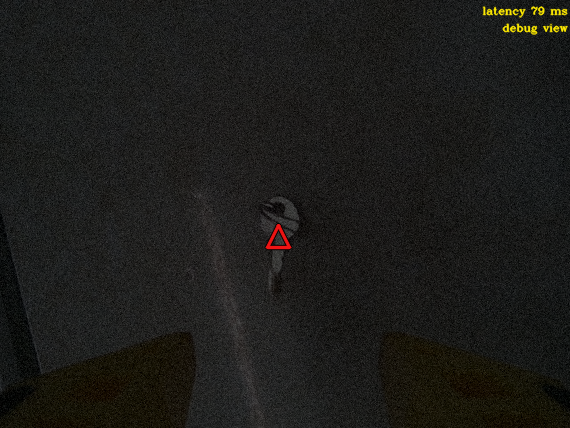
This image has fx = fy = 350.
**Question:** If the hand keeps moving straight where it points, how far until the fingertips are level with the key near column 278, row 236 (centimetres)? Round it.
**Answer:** 5 centimeters

